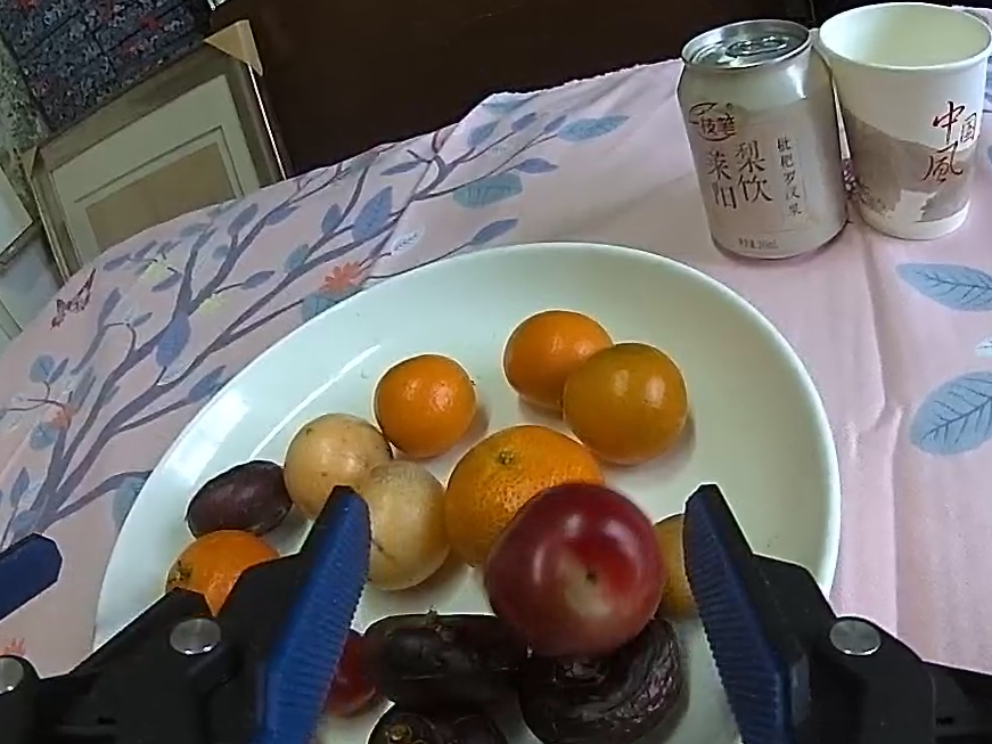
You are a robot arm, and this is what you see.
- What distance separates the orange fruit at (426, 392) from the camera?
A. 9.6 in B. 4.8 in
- A.
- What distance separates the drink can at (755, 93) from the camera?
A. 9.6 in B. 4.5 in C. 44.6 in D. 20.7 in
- A.
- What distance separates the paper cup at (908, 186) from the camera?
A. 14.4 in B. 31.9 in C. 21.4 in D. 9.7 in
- D.
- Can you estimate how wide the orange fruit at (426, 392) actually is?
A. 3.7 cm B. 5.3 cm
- A.
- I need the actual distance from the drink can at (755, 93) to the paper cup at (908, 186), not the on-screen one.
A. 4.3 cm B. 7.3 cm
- B.
